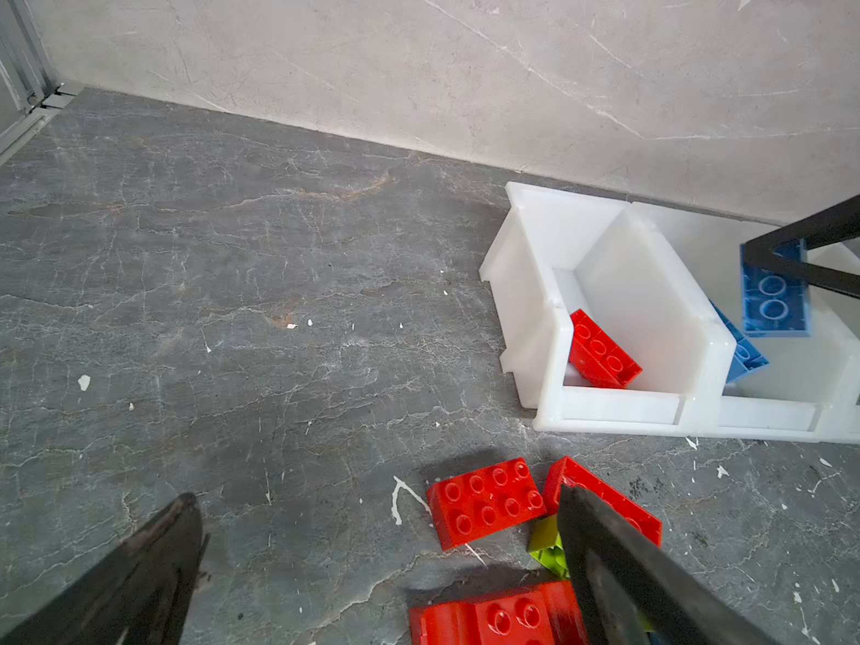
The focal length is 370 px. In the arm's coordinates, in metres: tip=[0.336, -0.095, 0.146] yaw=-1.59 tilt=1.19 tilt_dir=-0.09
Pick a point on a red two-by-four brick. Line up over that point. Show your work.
Red two-by-four brick: at (481, 501)
Going straight down, the gripper lands at: (336, 591)
Error right in the picture ≈ 0.079 m
Error up in the picture ≈ 0.039 m
Picture right, in the arm's axes = (cos(yaw), sin(yaw)) = (cos(-1.59), sin(-1.59)) = (-0.019, -1.000)
Picture up, in the arm's axes = (-sin(yaw), cos(yaw)) = (1.000, -0.019)
Move = error right · picture right + error up · picture up = 0.079 · (-0.019, -1.000) + 0.039 · (1.000, -0.019) = (0.037, -0.080) m
Target = tip + move = (0.336, -0.095) + (0.037, -0.080) = (0.373, -0.175) m
Length of the move = √(0.037² + (-0.080)²) = 0.088 m
Already lined up (within 0.02 m)? 0.088 ≥ 0.02, so no
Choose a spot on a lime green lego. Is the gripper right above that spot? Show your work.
Lime green lego: at (544, 549)
Going straight down, the gripper lands at: (336, 591)
Error right in the picture ≈ 0.114 m
Error up in the picture ≈ 0.017 m
Picture right, in the arm's axes = (cos(yaw), sin(yaw)) = (cos(-1.59), sin(-1.59)) = (-0.019, -1.000)
Picture up, in the arm's axes = (-sin(yaw), cos(yaw)) = (1.000, -0.019)
Move = error right · picture right + error up · picture up = 0.114 · (-0.019, -1.000) + 0.017 · (1.000, -0.019) = (0.015, -0.114) m
Target = tip + move = (0.336, -0.095) + (0.015, -0.114) = (0.351, -0.209) m
Length of the move = √(0.015² + (-0.114)²) = 0.115 m
Lined up (within 0.02 m)? 0.115 ≥ 0.02, so no
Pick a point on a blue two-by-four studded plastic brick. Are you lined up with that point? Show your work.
Blue two-by-four studded plastic brick: at (776, 310)
Going straight down, the gripper lands at: (336, 591)
Error right in the picture ≈ 0.276 m
Error up in the picture ≈ 0.136 m
Picture right, in the arm's axes = (cos(yaw), sin(yaw)) = (cos(-1.59), sin(-1.59)) = (-0.019, -1.000)
Picture up, in the arm's axes = (-sin(yaw), cos(yaw)) = (1.000, -0.019)
Move = error right · picture right + error up · picture up = 0.276 · (-0.019, -1.000) + 0.136 · (1.000, -0.019) = (0.131, -0.279) m
Target = tip + move = (0.336, -0.095) + (0.131, -0.279) = (0.467, -0.374) m
Length of the move = √(0.131² + (-0.279)²) = 0.308 m
Lined up (within 0.02 m)? 0.308 ≥ 0.02, so no
